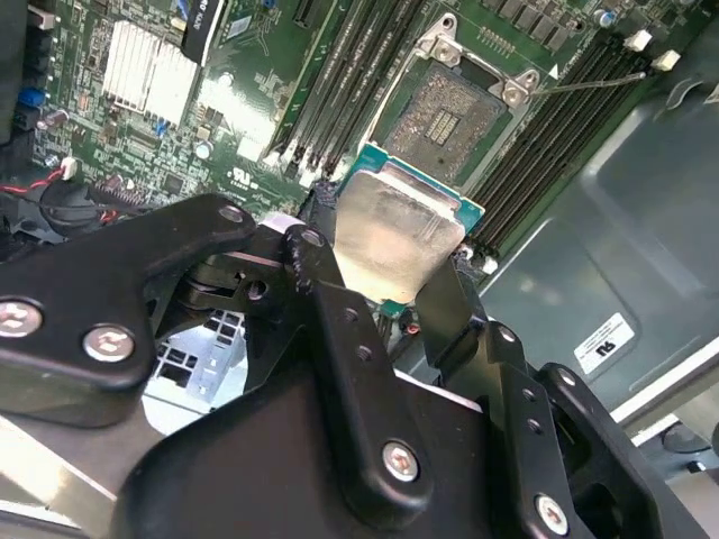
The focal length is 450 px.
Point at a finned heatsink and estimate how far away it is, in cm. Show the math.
Location: (148, 75)
Edges: (107, 58), (191, 86)
Size in the image = sqrt((191 - 107)^2 + (86 - 58)^2) = 89 px
True size ≈ 4.5 cm
Depth = focal length * true size / size in the image = 450 * 4.5 / 89 = 22.8 cm
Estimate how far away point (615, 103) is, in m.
0.251
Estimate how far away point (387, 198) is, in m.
0.137
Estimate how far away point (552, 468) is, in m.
0.076
